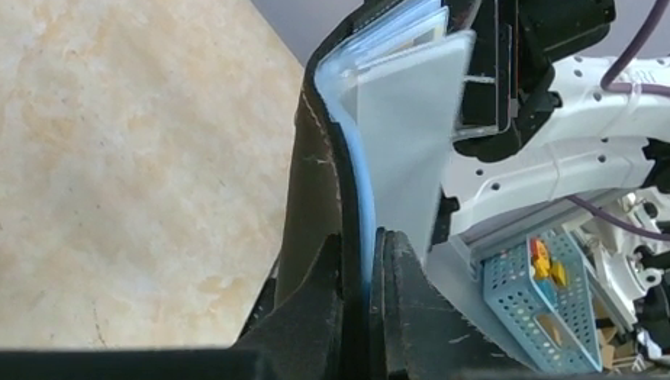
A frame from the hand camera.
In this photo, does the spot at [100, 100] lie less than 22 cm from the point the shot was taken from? No
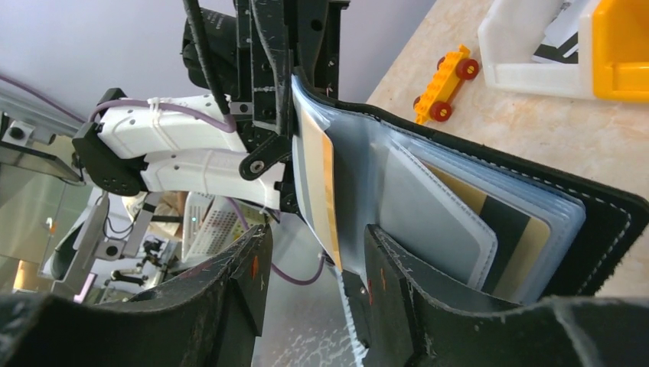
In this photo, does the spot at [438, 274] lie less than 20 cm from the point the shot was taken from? Yes
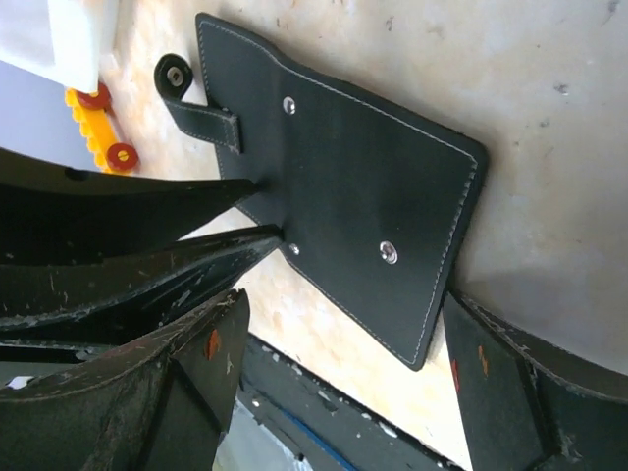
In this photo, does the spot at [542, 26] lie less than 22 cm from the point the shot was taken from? Yes
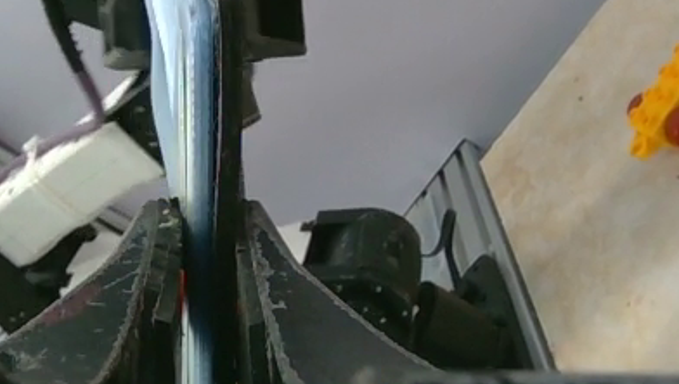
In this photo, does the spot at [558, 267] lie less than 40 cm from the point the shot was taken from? No
